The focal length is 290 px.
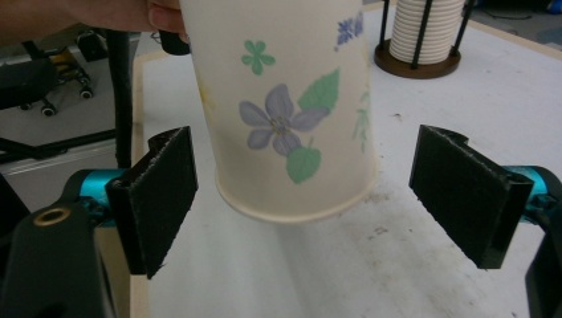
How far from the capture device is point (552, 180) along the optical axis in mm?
77

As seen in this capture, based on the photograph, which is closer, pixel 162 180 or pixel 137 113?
pixel 162 180

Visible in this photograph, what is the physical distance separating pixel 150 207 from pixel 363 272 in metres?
0.15

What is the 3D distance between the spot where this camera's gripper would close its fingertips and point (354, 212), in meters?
0.12

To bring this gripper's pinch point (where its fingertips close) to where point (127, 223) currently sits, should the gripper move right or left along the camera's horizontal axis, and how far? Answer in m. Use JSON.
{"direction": "left", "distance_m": 0.046}

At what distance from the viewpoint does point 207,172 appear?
0.27m

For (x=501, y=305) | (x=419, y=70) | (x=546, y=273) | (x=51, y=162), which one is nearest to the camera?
(x=546, y=273)

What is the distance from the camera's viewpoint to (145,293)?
18.9 cm

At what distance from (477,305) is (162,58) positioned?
494mm

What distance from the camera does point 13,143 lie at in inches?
40.55

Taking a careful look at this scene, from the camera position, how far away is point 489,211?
7.3 centimetres

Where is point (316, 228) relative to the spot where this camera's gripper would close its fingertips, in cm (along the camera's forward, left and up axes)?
(10.0, -1.7, -4.5)

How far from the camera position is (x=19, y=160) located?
113.2 centimetres

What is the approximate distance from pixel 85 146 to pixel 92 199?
133.2 cm

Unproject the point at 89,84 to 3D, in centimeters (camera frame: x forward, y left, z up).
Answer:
(155.2, 103.7, 40.5)

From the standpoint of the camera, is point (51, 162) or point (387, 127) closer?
point (387, 127)

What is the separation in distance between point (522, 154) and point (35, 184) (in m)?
1.36

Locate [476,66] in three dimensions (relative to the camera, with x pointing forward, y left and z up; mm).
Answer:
(361, -247, 116)

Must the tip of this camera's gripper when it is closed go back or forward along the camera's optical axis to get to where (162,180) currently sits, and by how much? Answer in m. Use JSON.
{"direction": "back", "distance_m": 0.030}

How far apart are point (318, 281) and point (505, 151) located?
0.20m

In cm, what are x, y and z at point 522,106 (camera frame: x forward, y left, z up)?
(29.5, -25.0, 5.4)

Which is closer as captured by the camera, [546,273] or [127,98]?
[546,273]

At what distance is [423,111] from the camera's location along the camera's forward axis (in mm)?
303

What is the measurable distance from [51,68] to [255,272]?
0.35 metres

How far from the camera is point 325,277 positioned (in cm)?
18.6

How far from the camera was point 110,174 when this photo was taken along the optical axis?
0.08 metres

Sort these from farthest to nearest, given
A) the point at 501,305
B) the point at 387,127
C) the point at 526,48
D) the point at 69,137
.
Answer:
the point at 69,137, the point at 526,48, the point at 387,127, the point at 501,305
